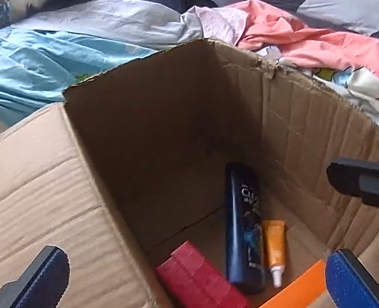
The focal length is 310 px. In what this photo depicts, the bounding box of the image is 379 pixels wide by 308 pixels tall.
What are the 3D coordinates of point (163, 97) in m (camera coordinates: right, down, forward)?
(-0.027, -0.058, 0.320)

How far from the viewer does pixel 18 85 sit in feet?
1.53

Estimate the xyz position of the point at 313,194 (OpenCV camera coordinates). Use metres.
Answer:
(0.120, 0.039, 0.287)

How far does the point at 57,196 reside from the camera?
17.5 cm

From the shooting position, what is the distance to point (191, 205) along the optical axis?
34.3cm

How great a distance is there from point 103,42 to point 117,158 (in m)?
0.30

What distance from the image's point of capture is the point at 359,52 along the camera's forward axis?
1.612ft

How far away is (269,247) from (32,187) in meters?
0.21

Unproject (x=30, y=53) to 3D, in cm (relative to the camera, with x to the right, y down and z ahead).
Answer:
(-29.0, -18.3, 49.7)

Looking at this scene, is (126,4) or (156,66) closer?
(156,66)

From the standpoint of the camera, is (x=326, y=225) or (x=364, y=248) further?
(x=326, y=225)

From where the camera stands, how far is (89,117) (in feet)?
0.93

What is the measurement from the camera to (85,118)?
282 mm

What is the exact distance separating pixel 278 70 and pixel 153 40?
39.1 cm

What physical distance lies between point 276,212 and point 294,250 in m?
0.05

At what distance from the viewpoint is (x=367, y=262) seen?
120 millimetres

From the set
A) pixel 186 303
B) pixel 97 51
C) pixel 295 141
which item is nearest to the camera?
pixel 186 303

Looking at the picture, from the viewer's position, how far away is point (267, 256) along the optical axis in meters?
0.28

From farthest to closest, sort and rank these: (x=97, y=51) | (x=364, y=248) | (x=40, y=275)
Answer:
1. (x=97, y=51)
2. (x=364, y=248)
3. (x=40, y=275)

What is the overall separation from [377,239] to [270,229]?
173 millimetres

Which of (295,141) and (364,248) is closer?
(364,248)

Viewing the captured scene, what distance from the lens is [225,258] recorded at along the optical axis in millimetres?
265

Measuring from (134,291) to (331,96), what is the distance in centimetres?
18.4
